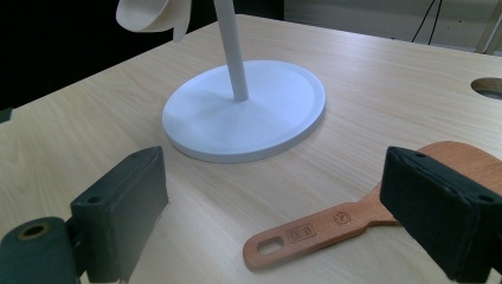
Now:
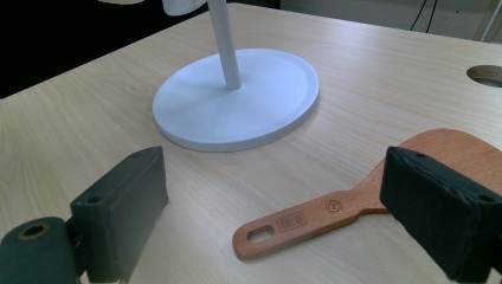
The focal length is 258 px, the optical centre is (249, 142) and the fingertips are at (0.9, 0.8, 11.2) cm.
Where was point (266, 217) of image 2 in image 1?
[276, 228]
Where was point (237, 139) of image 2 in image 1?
[246, 150]
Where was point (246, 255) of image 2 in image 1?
[257, 266]
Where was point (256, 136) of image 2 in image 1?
[264, 148]
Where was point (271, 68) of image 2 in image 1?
[278, 79]
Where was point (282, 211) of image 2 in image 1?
[291, 222]
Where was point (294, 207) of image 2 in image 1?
[302, 219]
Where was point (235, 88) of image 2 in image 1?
[243, 99]
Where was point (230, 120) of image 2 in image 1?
[239, 130]
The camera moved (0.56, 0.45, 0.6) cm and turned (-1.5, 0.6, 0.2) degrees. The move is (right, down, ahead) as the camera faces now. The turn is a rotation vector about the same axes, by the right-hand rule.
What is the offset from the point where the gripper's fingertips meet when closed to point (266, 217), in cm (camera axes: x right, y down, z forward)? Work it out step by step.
Match in image 1: (276, 228)
Lens distortion: small
With the camera's turn undone = (276, 228) rotated by (1.5, -0.6, -0.2) degrees = (273, 220)
Disparity in x = 273 - 266 = 7 px, too small to triangulate
Estimated depth ≈ 18.7 cm
Right of the camera = (x - centre x) · depth / focal length = (266 - 249) · 18.7 / 258 = 1.2 cm
Down from the camera = (y - centre y) · depth / focal length = (217 - 142) · 18.7 / 258 = 5.4 cm
From the fingertips = (right, down, depth) - fingertips = (1.2, 5.4, 18.7) - (0.9, 0.8, 11.2) = (0.3, 4.6, 7.5) cm
Between the fingers? no
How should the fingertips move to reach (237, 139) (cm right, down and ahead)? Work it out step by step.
Match in image 1: (246, 150)
Lens distortion: small
With the camera's turn undone = (246, 150) rotated by (1.5, -0.6, -0.2) degrees = (243, 143)
Disparity in x = 243 - 237 = 6 px, too small to triangulate
Estimated depth ≈ 24.8 cm
Right of the camera = (x - centre x) · depth / focal length = (237 - 249) · 24.8 / 258 = -1.2 cm
Down from the camera = (y - centre y) · depth / focal length = (139 - 142) · 24.8 / 258 = -0.3 cm
From the fingertips = (right, down, depth) - fingertips = (-1.2, -0.3, 24.8) - (0.9, 0.8, 11.2) = (-2.1, -1.1, 13.6) cm
Between the fingers? no
